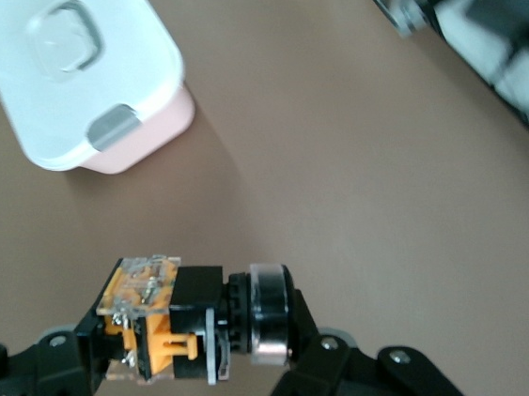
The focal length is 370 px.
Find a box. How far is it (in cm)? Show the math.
Location: (83, 60)
Opposite edges: (5, 110), (156, 15)
Size in pixels = sqrt((156 - 5)**2 + (110 - 15)**2) = 178 px
True size ~ 24.2 cm
Depth = focal length * true size / size in pixels = 370 * 24.2 / 178 = 50.3 cm
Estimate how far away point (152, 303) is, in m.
0.119
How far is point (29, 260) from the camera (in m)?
0.589
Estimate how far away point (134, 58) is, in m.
0.465
